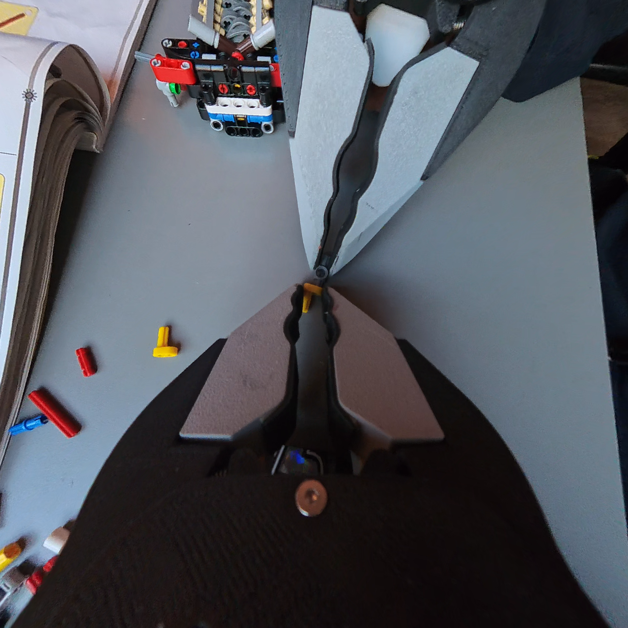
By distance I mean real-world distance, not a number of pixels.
What distance separates the spot at pixel [98, 242] from the spot at pixel [117, 427]?
=> 10.5 centimetres
Tell me the distance between the camera and the spot at pixel [117, 427].
=> 13.4 centimetres
How much larger is the depth of the spot at pixel [98, 242] than that of the spot at pixel [230, 430]?
=> 8.9 centimetres
Along the viewing direction, how far away is the spot at pixel [75, 123]?
=> 14.8 centimetres
So is the spot at pixel [72, 39] further from the camera than 7.8 centimetres, would you say? Return a boolean.
=> true
From the camera, how far is the spot at pixel [350, 407]?
=> 7.1 centimetres
distance from camera to the spot at pixel [610, 44]?
=> 23.9 centimetres
How far from the spot at pixel [610, 44] is the spot at pixel [350, 407]?
=> 41.0 centimetres
